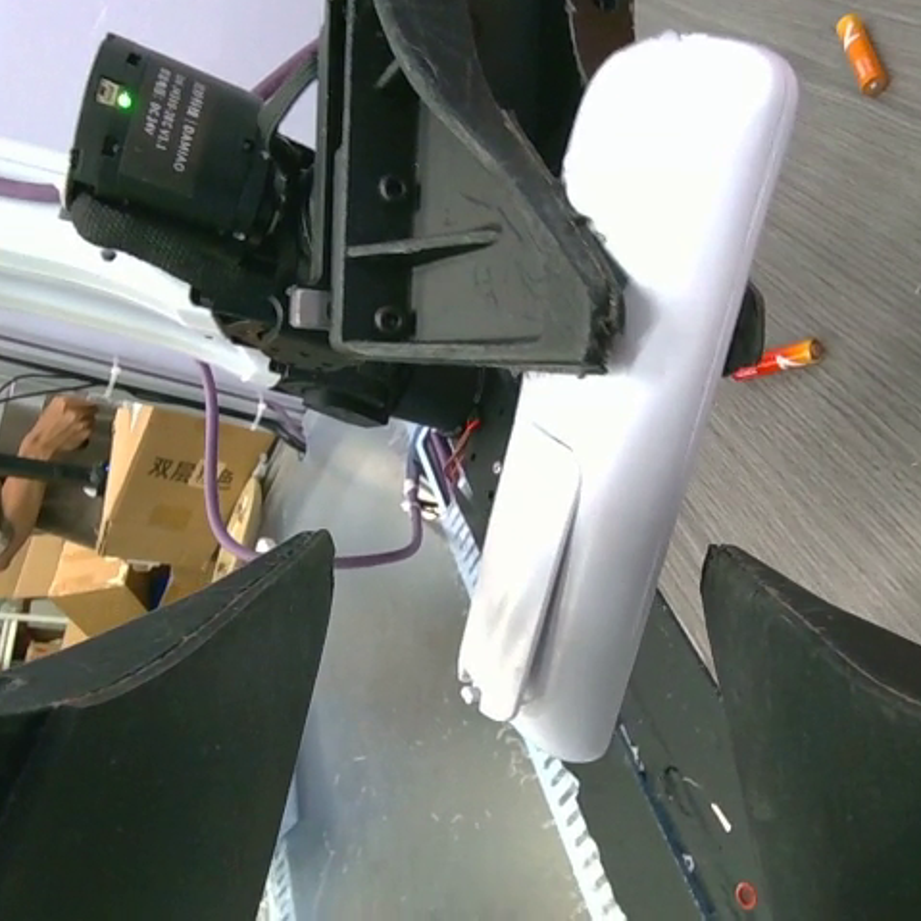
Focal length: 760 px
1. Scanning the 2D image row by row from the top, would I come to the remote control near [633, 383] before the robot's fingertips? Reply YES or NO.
YES
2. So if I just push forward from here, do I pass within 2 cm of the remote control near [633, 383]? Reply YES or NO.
NO
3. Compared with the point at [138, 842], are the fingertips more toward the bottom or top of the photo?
top
